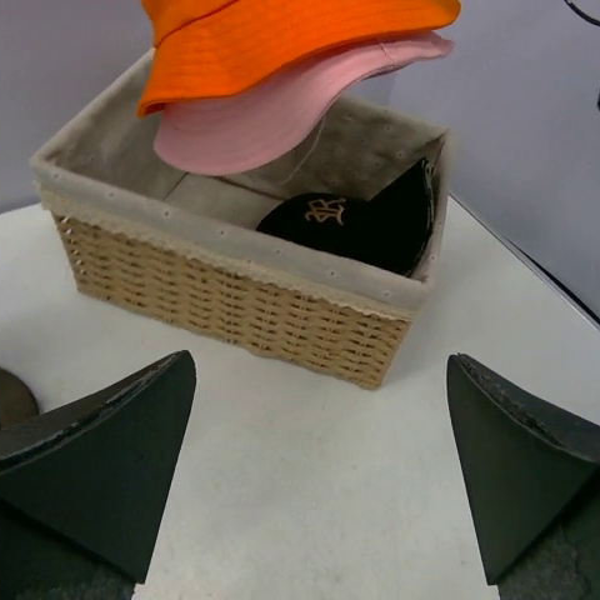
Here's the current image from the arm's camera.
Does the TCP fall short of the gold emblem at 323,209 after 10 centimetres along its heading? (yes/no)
Yes
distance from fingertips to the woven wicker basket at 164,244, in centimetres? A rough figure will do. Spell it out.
Thirty-two centimetres
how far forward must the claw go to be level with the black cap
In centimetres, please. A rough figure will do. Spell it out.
Twenty-eight centimetres
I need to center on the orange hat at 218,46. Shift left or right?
Left
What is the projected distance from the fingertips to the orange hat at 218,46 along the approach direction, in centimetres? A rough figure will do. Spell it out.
Twenty-four centimetres
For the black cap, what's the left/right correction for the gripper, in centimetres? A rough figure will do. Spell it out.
Five centimetres to the right
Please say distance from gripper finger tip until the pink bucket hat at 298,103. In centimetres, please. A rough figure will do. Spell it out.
Twenty-two centimetres
